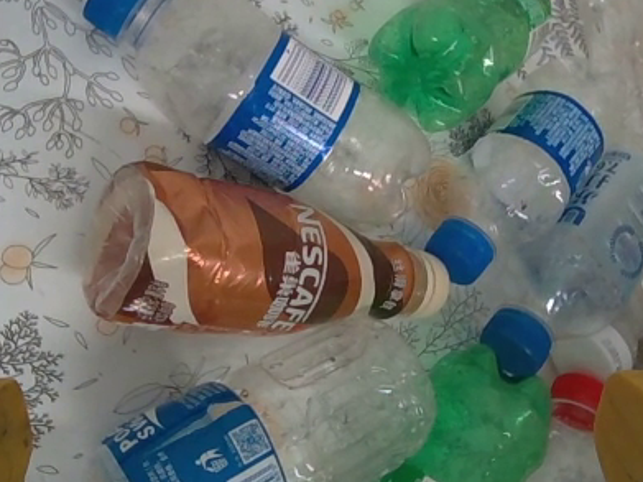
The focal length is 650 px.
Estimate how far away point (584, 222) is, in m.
0.339
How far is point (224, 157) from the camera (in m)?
0.296
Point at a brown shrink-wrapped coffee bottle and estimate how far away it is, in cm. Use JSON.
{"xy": [259, 267], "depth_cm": 23.0}
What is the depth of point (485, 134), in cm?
34.9
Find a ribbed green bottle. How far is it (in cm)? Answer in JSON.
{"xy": [462, 43], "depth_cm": 29.6}
